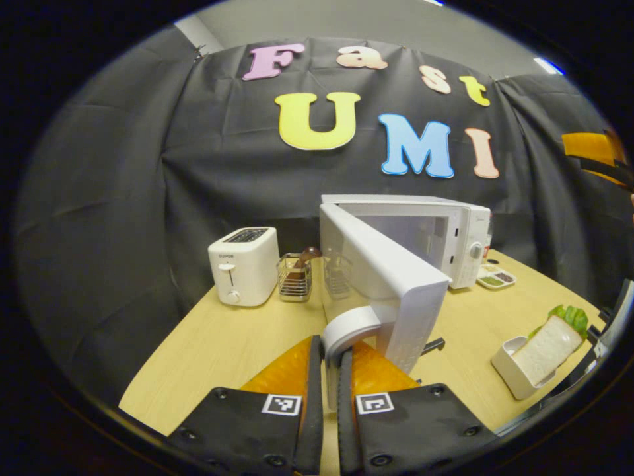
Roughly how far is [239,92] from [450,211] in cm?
94.7

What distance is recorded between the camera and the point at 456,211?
433 millimetres

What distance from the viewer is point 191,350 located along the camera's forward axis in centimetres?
30.5

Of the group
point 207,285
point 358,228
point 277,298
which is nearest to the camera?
point 358,228

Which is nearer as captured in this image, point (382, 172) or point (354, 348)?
point (354, 348)

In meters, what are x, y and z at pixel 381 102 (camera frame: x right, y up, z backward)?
(0.267, 0.666, -0.700)

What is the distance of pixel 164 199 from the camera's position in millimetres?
696

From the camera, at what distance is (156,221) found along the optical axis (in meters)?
0.66

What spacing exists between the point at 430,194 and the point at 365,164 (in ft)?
1.06

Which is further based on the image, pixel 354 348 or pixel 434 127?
pixel 434 127

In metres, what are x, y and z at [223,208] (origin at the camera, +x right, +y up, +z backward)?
(-0.366, 0.131, -0.763)

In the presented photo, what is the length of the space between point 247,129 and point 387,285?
2.757 ft

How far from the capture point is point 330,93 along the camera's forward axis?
689 mm

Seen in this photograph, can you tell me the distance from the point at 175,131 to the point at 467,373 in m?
1.25

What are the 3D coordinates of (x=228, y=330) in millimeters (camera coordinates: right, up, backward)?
(-193, -224, -385)

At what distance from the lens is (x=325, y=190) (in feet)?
2.56

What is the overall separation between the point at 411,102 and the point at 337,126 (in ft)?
1.29

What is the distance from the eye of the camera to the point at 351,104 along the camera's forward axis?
703 mm

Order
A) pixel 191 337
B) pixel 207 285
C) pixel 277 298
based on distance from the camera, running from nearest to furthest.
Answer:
pixel 191 337, pixel 277 298, pixel 207 285

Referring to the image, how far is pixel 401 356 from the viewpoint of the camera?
109 millimetres

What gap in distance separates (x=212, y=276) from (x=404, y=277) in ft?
3.02

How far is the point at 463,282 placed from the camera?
472 millimetres

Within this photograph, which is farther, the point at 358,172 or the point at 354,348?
the point at 358,172
